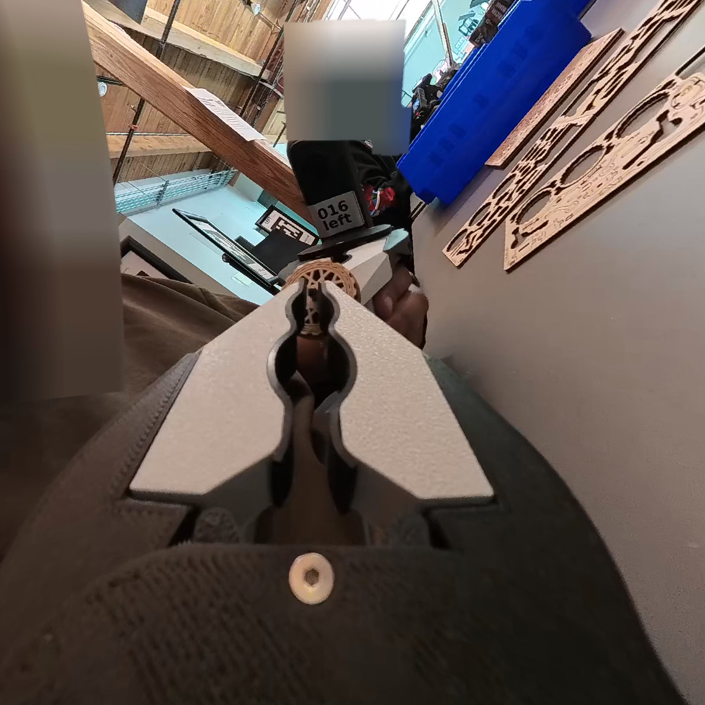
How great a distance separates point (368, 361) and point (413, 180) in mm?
566

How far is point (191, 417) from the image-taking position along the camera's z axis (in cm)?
7.6

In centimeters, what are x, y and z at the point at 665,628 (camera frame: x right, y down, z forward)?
(7.5, 6.7, 10.9)

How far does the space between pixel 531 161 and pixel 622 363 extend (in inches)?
12.36

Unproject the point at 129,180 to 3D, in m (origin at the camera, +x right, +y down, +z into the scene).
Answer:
(-2.604, -1.995, 3.965)

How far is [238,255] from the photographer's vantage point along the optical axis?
0.987m

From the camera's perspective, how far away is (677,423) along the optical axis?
13.4cm

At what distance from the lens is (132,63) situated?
1.653 m

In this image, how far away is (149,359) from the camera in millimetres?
278

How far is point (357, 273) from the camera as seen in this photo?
188 millimetres

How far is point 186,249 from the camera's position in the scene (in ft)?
12.853

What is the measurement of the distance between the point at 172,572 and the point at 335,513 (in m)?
0.186

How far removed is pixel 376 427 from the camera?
0.079 m

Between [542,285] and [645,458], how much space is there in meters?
0.135

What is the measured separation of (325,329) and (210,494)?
7.5 cm

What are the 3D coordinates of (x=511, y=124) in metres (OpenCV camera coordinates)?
(0.223, -0.329, 0.540)

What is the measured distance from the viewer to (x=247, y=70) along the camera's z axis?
434.3 cm

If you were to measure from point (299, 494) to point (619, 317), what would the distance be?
18.8 cm
